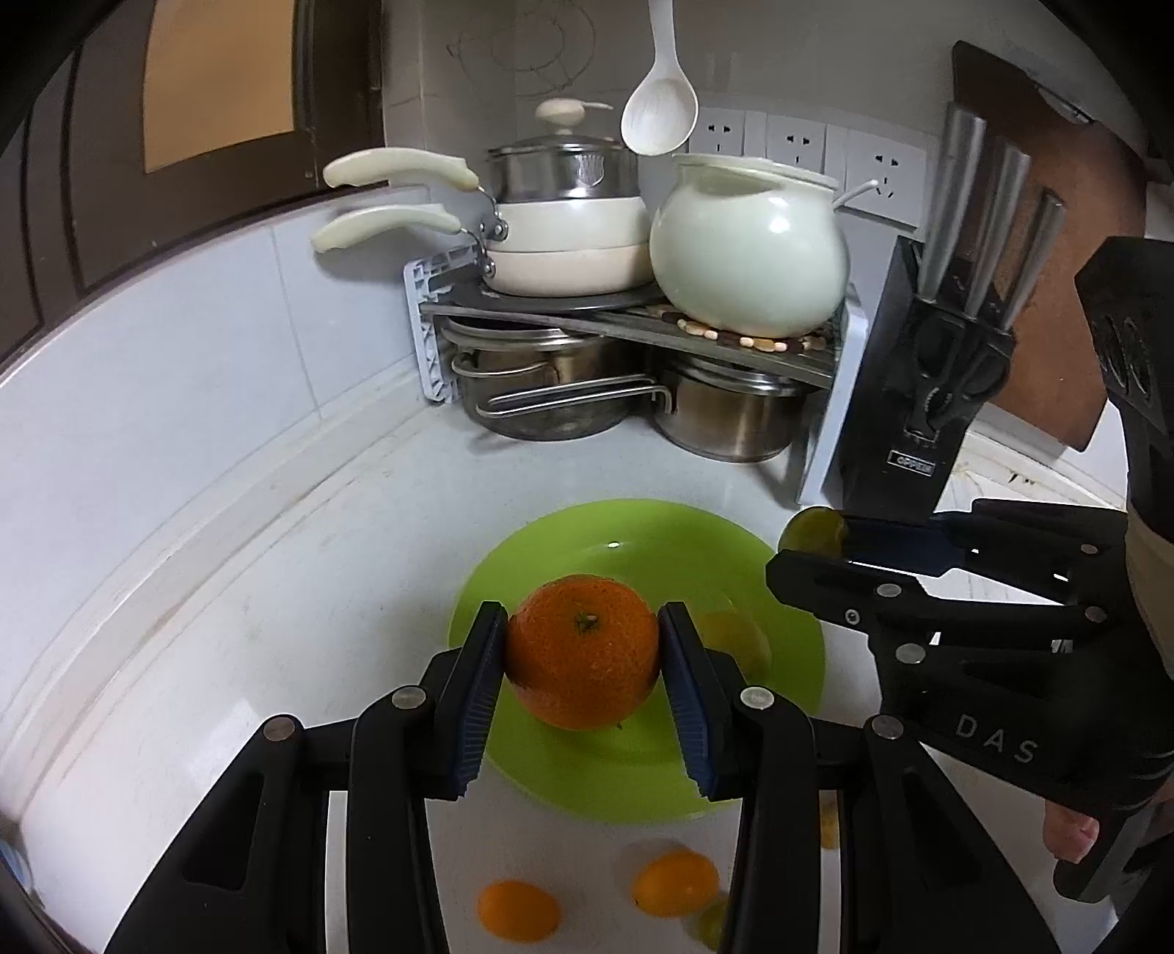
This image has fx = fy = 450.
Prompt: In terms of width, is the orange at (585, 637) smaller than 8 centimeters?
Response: Yes

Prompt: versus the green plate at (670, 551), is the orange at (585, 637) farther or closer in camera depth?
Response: Closer

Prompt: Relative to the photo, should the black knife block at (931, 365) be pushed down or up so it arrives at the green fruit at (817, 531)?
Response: Down

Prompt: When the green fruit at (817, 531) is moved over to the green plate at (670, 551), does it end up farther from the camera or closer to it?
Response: Farther

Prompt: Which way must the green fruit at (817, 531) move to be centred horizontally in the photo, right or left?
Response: Left

